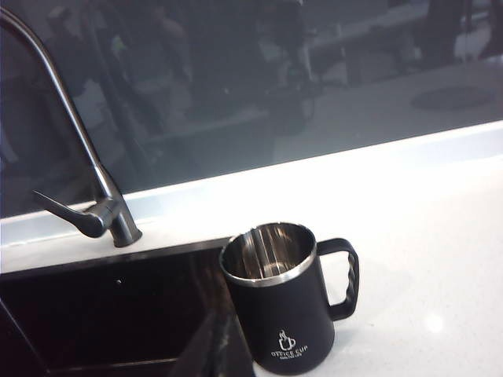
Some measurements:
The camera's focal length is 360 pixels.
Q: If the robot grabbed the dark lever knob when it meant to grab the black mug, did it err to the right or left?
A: left
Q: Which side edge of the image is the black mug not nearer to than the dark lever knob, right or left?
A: left
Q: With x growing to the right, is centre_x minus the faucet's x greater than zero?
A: yes
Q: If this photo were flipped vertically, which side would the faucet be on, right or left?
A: left
